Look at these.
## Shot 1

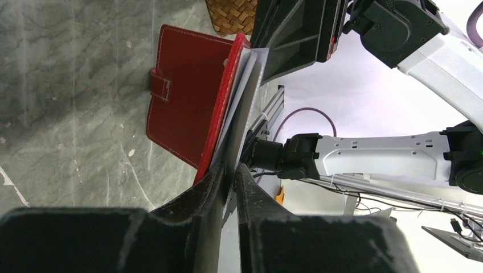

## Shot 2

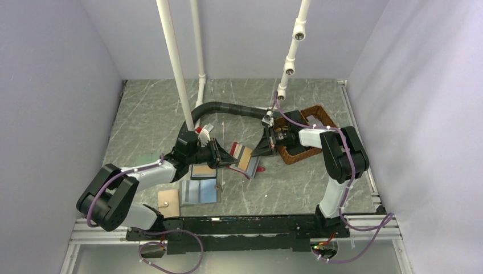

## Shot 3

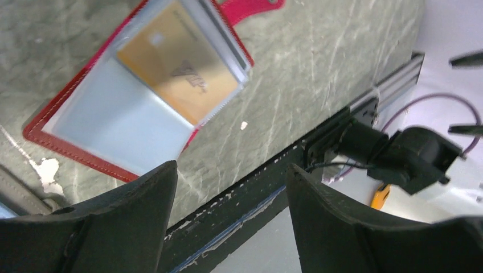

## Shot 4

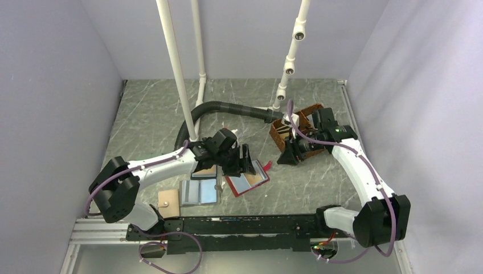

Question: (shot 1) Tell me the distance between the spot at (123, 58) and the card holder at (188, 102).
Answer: Around 2.5 inches, point to point.

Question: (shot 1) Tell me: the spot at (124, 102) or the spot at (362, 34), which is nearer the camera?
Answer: The spot at (124, 102) is closer to the camera.

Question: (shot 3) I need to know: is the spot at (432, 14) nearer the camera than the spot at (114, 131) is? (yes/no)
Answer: No

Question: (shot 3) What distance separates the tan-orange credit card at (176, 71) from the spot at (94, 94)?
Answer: It comes to 2.3 inches.

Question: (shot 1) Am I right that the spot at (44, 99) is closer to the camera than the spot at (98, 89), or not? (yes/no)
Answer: Yes

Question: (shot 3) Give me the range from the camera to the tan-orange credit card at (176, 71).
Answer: I'd estimate 7.2 inches.

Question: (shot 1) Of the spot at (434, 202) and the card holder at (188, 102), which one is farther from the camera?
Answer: The spot at (434, 202) is the more distant one.

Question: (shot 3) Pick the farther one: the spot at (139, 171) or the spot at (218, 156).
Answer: The spot at (218, 156) lies farther out.

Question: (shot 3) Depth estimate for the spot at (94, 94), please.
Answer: Its depth is about 6.2 inches.

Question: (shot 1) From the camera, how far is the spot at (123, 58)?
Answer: About 7.9 inches from the camera.

